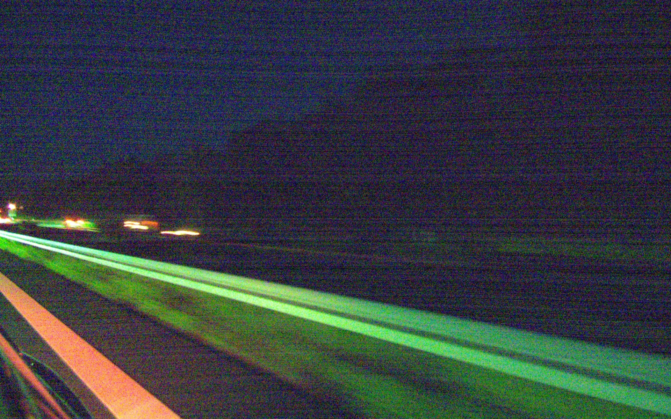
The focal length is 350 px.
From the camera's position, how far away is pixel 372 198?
31.2 m

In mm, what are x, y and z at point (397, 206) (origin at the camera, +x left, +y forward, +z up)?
(-6213, 32403, 137)

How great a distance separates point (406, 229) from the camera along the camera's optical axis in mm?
27563

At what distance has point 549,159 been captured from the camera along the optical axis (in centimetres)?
2227

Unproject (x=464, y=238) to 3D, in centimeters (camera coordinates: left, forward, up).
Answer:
(-923, 2401, -204)

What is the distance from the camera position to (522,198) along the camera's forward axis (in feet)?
78.3

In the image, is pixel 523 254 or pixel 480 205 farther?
pixel 480 205

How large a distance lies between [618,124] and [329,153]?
71.5 ft

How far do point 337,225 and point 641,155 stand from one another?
22.4 metres

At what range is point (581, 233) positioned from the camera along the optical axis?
66.0 ft

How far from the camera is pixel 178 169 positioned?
55692 millimetres

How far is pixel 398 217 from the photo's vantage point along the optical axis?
29.8 m

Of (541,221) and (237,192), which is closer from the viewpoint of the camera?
(541,221)

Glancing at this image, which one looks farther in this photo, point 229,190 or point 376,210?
point 229,190

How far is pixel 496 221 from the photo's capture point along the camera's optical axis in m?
24.1

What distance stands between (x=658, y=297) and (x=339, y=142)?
32.0 meters

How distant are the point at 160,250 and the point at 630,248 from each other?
66.5ft

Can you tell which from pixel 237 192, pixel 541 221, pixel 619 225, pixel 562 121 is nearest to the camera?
pixel 619 225

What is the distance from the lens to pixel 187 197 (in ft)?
175

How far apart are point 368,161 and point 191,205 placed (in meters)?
32.5

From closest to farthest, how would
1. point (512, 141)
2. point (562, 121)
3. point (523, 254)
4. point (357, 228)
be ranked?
point (523, 254) → point (562, 121) → point (512, 141) → point (357, 228)

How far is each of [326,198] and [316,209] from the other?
171 cm

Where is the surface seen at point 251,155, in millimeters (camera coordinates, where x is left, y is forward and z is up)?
(9883, 43818, 6446)
